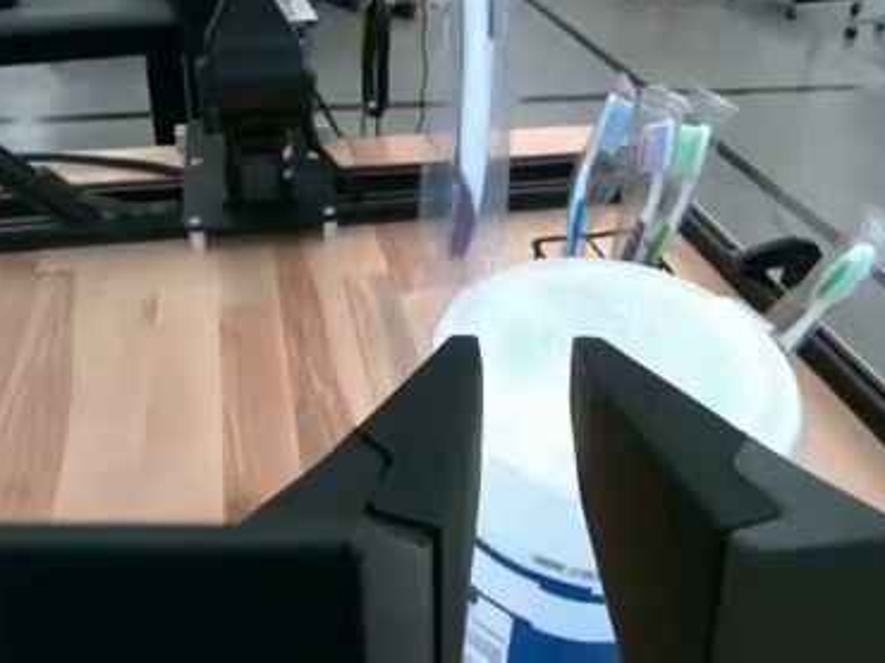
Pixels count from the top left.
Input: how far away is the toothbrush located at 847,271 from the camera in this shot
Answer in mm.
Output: 326 mm
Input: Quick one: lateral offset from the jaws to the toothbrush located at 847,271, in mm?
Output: 155 mm to the right
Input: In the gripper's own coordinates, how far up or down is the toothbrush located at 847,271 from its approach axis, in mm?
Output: 74 mm down
